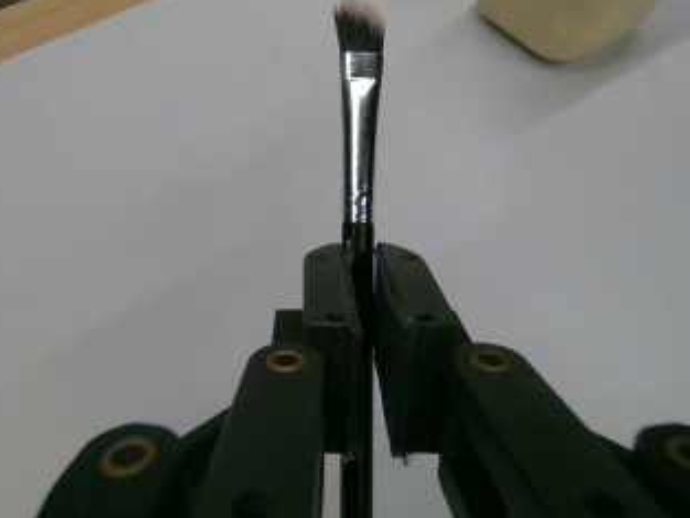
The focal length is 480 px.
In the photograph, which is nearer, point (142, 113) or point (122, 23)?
point (142, 113)

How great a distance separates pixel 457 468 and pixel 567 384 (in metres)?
0.148

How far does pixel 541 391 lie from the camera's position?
0.220 ft

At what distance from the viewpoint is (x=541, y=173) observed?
0.252 metres

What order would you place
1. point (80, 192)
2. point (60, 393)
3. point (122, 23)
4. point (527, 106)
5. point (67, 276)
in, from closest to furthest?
1. point (60, 393)
2. point (67, 276)
3. point (80, 192)
4. point (527, 106)
5. point (122, 23)

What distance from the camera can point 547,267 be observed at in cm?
22.7

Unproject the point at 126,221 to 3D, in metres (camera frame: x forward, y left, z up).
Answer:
(0.238, 0.113, 0.019)

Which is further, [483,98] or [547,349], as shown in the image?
[483,98]

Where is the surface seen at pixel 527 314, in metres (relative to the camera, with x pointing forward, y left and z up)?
(0.216, -0.080, -0.024)

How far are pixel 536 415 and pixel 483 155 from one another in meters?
0.214

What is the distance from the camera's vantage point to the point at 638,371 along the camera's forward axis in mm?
204

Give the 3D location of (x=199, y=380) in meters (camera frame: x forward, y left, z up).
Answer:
(0.201, 0.063, -0.052)

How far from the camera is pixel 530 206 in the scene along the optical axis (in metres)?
0.242

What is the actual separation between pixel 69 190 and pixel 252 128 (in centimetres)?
10.5

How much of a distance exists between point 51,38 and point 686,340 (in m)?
0.429

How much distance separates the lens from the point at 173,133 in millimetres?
266

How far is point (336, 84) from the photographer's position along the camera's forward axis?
28.3 centimetres

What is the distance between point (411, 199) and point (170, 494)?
0.677ft

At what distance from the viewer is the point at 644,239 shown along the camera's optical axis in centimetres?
23.4

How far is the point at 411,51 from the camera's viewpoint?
0.296 meters

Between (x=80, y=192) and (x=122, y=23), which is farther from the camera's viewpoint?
(x=122, y=23)

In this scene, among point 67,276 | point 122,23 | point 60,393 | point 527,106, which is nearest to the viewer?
point 60,393

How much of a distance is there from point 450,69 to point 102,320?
0.237 m
